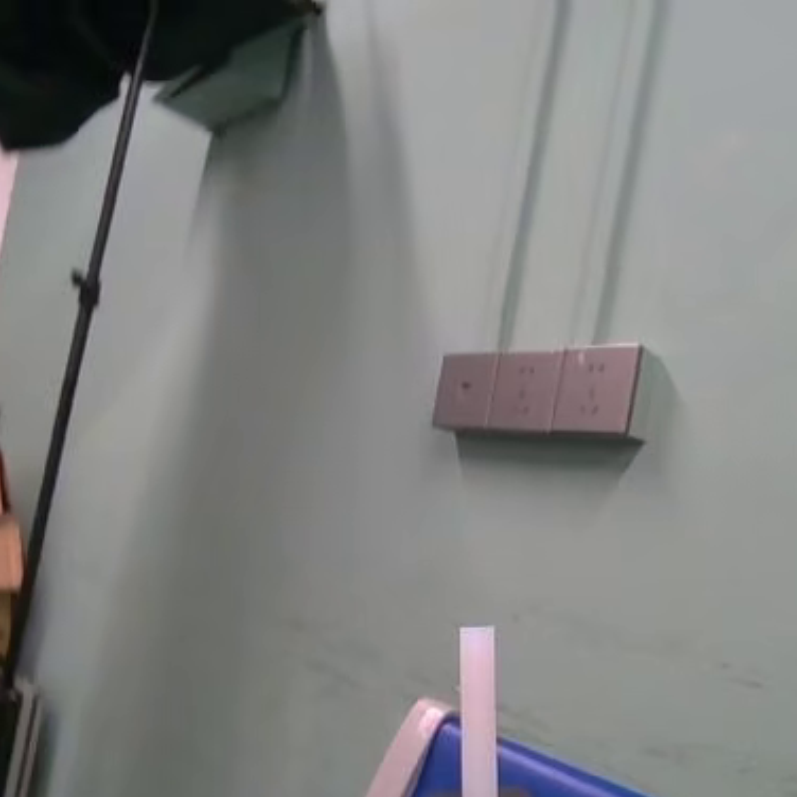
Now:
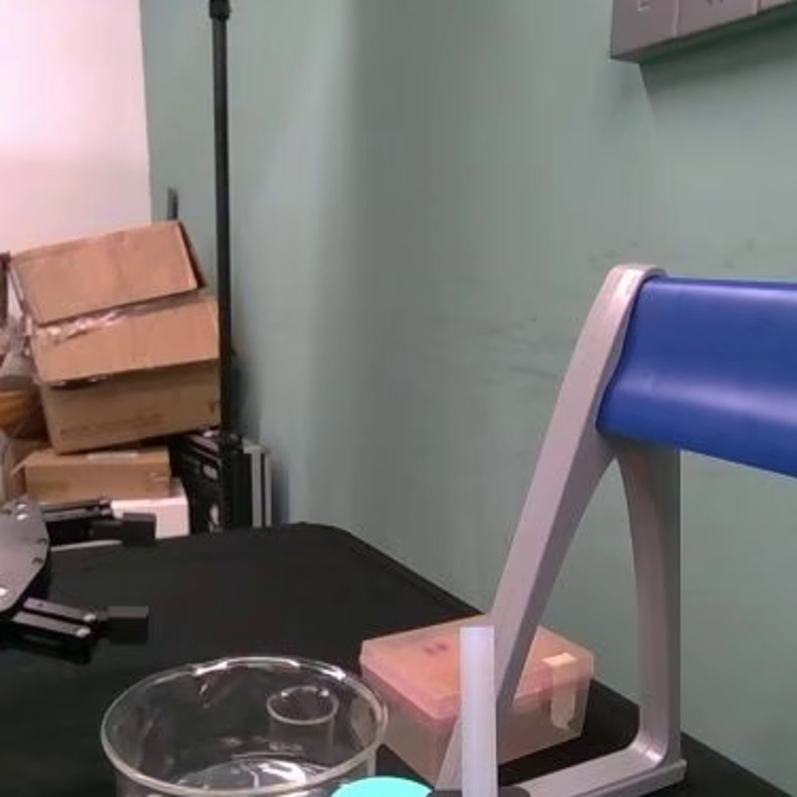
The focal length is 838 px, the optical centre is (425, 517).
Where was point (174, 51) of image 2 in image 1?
[28, 287]
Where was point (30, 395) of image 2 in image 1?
out of view
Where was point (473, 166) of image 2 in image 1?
[301, 474]
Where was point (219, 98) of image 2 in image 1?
[70, 370]
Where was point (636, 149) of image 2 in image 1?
[446, 502]
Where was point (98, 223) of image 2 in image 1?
out of view
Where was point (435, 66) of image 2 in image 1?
[279, 381]
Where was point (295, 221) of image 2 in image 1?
[119, 474]
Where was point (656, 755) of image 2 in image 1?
out of view
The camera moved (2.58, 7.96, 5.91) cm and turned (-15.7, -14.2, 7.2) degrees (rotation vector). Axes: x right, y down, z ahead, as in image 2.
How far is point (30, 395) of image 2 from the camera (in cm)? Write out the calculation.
Same point in image 1: out of view, so can't triangulate
Estimated depth ≈ 208.7 cm
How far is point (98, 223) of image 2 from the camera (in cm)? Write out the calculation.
Same point in image 1: out of view, so can't triangulate
Estimated depth ≈ 249.9 cm
